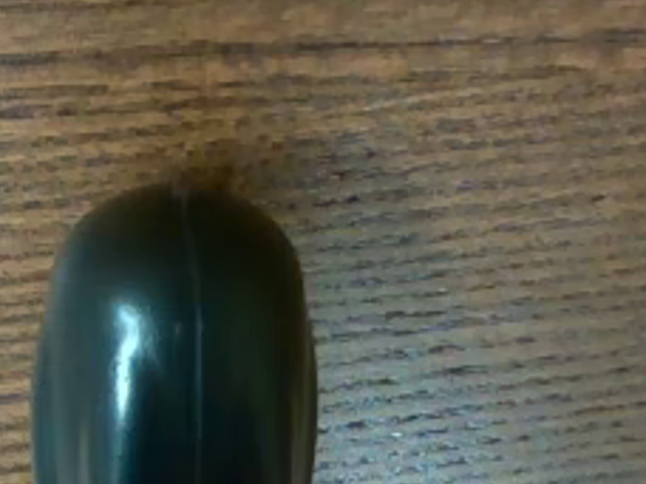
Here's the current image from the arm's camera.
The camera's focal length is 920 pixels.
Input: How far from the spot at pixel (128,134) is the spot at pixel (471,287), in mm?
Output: 35
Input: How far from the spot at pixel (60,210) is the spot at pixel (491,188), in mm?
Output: 39
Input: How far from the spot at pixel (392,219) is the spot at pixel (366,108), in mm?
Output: 11
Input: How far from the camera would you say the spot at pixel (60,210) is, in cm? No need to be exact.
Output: 8
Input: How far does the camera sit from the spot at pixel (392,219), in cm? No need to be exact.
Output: 9
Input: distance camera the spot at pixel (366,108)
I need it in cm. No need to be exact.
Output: 8
